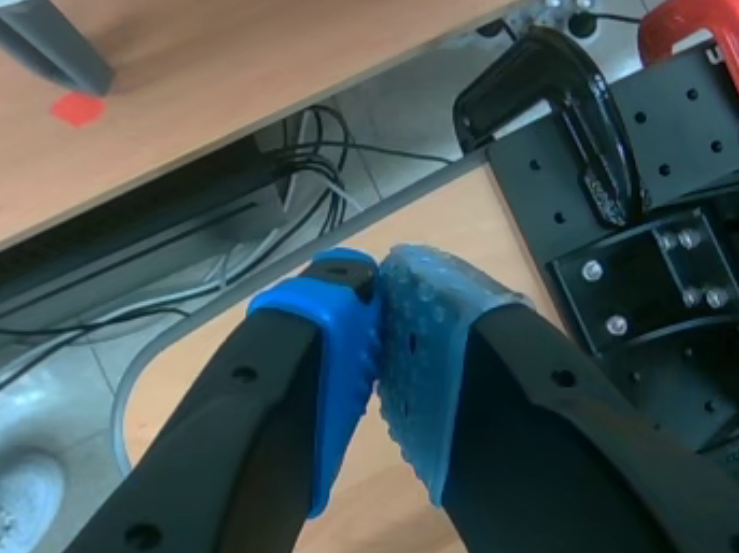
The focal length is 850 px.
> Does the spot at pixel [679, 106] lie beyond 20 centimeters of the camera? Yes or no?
Yes
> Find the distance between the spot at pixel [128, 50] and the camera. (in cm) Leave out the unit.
44.7
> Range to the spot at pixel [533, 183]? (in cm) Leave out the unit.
44.8
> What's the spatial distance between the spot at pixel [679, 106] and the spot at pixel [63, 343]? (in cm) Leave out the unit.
89.4
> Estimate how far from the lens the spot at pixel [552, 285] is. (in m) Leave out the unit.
0.446
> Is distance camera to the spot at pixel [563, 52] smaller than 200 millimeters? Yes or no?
No
